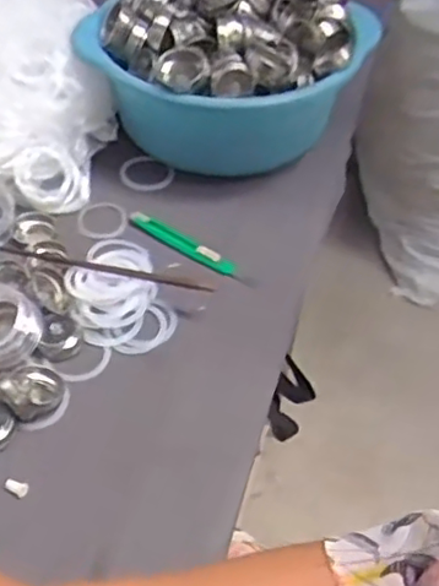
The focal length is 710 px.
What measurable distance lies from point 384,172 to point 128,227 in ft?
3.215

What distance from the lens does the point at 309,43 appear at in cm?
76.3

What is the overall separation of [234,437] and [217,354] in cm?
8.0

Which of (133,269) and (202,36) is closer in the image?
(133,269)

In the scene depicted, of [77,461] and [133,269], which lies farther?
[133,269]

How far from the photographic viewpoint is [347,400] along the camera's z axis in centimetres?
144.0

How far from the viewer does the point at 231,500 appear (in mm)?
543

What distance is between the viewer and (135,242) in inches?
27.82

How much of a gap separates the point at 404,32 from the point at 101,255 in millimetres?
899

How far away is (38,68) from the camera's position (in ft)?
2.410

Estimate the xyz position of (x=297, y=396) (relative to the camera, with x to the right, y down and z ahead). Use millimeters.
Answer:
(101, 137, 924)

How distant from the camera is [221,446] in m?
0.557

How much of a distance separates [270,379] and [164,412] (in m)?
0.092

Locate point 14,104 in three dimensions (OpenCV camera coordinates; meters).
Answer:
(-0.204, -0.184, 0.705)

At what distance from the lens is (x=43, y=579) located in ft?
1.678

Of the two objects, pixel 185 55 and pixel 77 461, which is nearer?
pixel 77 461

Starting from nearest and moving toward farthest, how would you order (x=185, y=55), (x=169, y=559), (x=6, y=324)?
(x=169, y=559) < (x=6, y=324) < (x=185, y=55)

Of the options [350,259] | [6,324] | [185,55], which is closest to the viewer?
[6,324]

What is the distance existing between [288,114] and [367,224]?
104.9 cm

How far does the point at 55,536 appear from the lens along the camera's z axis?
1.734 feet

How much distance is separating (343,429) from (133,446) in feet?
2.951

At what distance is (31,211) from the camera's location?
2.374 feet

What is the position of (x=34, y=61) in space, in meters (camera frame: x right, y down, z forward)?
(-0.190, -0.233, 0.735)
